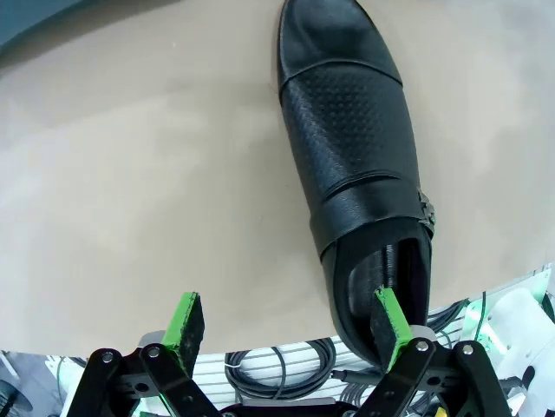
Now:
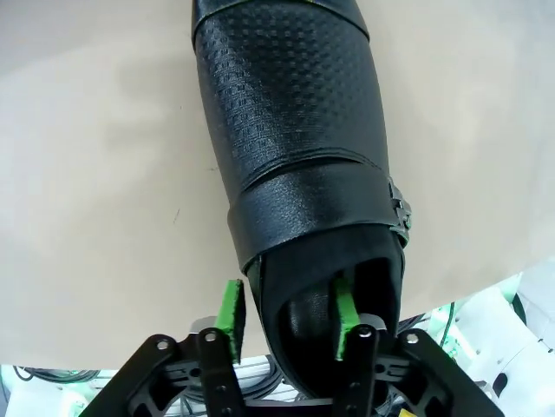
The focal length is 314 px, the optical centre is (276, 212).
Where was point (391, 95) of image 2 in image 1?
[421, 126]
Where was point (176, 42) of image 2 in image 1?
[261, 91]
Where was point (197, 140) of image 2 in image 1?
[279, 164]
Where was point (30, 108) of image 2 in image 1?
[139, 137]
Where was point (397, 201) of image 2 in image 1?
[424, 203]
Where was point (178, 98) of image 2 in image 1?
[264, 133]
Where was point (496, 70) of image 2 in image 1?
[505, 97]
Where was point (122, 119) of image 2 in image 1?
[221, 148]
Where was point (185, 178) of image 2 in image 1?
[269, 193]
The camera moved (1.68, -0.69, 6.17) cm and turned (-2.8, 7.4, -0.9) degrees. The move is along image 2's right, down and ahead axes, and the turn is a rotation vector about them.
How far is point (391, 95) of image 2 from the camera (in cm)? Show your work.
Same point in image 1: (421, 126)
Lens distortion: too large to triangulate
Depth by eye ≈ 17.4 cm
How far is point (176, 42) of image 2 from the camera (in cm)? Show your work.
Same point in image 1: (261, 91)
Lens distortion: too large to triangulate
Depth by eye ≈ 14.4 cm
